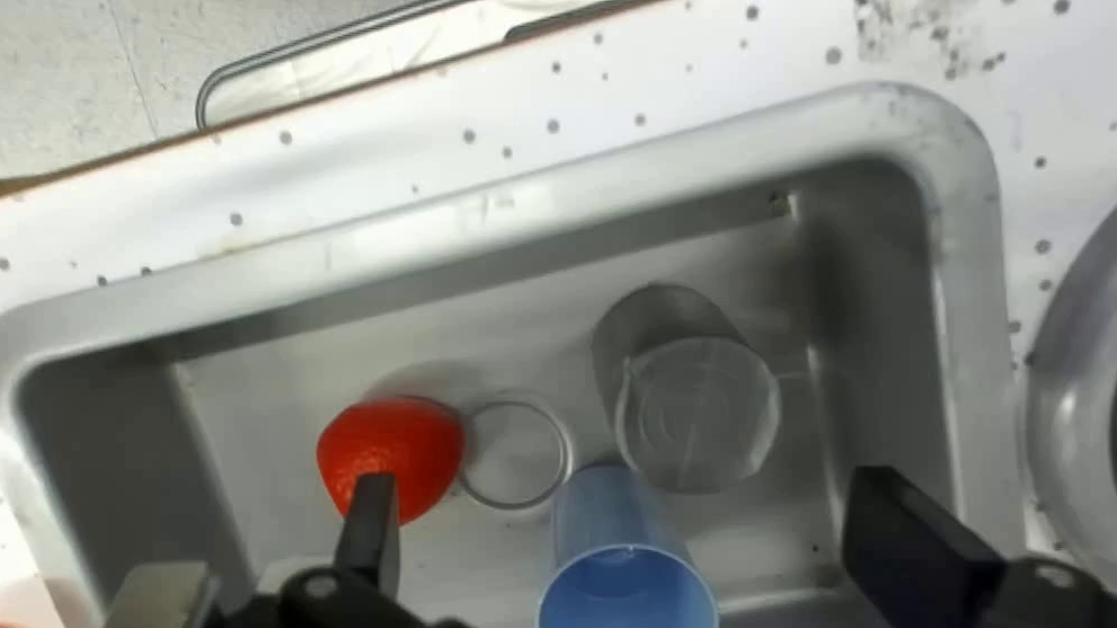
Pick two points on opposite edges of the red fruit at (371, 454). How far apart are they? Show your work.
True size: about 4.4 cm
Edges: (317, 446), (457, 468)
Size in pixels = sqrt((457 - 317)^2 + (468 - 446)^2) = 142 px
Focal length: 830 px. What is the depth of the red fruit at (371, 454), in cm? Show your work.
Distance = focal length * true size / size in pixels = 830 * 4.4 / 142 = 25.7 cm
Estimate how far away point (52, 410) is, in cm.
22.4
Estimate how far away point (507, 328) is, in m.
0.264
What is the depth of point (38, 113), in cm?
81.2
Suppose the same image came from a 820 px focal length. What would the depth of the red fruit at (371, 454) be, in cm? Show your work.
Distance = focal length * true size / size in pixels = 820 * 4.4 / 142 = 25.4 cm
